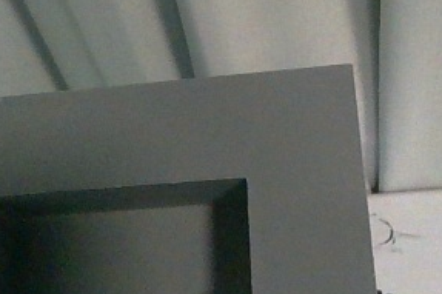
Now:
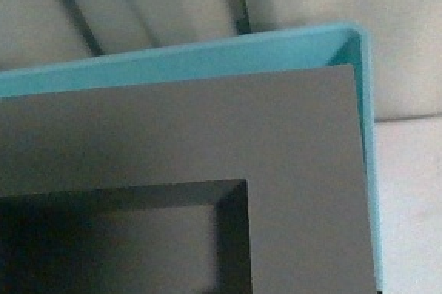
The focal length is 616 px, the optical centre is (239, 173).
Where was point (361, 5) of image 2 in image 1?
hidden
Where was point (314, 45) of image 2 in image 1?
hidden
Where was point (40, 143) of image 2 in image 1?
moved
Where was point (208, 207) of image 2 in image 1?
moved
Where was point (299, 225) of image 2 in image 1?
moved
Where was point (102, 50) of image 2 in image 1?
hidden
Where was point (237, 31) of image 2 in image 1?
hidden
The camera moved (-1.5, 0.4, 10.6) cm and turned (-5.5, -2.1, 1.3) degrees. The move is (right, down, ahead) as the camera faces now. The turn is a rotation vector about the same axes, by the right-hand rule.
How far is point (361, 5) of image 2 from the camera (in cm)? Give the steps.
In image 1: hidden, so can't triangulate
Depth by eye ~ 29.4 cm
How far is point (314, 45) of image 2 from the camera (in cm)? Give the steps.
In image 1: hidden, so can't triangulate
Depth by eye ~ 28.9 cm
